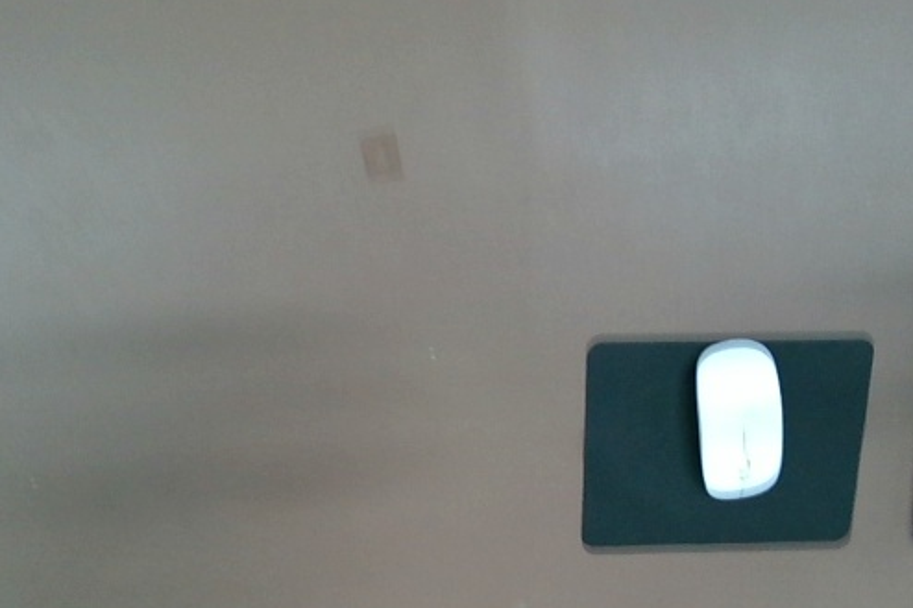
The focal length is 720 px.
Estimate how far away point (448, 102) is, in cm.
46.2
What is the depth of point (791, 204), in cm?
48.3
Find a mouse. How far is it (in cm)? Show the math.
Location: (740, 418)
Opposite edges: (735, 340), (745, 498)
Apparent size = sqrt((745 - 735)**2 + (498 - 340)**2) = 158 px
Real size ~ 11.4 cm
Distance = focal length * real size / apparent size = 720 * 11.4 / 158 = 51.9 cm
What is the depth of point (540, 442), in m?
0.521
